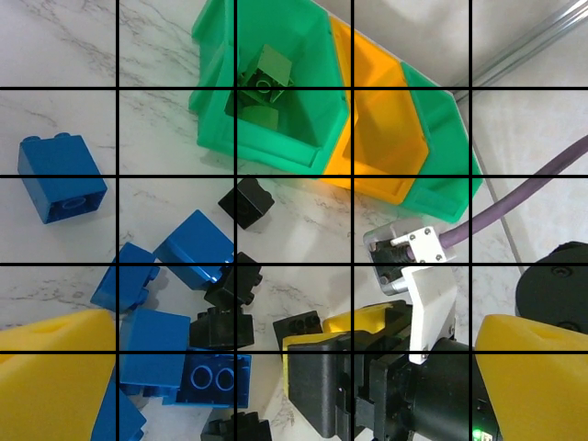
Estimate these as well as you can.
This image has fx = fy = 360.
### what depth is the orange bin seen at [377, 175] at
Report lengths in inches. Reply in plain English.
Looking through the camera, the orange bin seen at [377, 175] is about 14.6in away.

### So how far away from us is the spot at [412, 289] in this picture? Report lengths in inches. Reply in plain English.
The spot at [412, 289] is at a depth of 7.4in.

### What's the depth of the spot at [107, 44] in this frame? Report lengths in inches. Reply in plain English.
Judging by eye, the spot at [107, 44] is 11.4in from the camera.

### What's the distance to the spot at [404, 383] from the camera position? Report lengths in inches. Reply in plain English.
The spot at [404, 383] is at a depth of 7.5in.

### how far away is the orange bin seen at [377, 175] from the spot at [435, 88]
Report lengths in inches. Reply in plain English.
Measured point to point, the spot at [435, 88] and the orange bin seen at [377, 175] are 7.9in apart.

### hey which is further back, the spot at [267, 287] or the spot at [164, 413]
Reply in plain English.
Of the spot at [267, 287] and the spot at [164, 413], the more distant from the viewpoint is the spot at [267, 287].

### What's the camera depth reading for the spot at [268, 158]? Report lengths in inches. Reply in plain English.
The distance from the camera to the spot at [268, 158] is 12.1in.

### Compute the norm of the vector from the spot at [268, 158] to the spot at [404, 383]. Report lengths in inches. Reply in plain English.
From the spot at [268, 158] to the spot at [404, 383] it is 7.8in.

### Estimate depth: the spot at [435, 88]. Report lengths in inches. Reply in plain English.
The scene depth at the spot at [435, 88] is 19.0in.

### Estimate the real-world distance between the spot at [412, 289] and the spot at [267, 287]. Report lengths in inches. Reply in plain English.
The segment joining the spot at [412, 289] and the spot at [267, 287] has a length of 5.3in.

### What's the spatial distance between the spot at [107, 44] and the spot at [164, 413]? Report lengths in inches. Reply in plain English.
The distance separating the spot at [107, 44] and the spot at [164, 413] is roughly 11.0in.

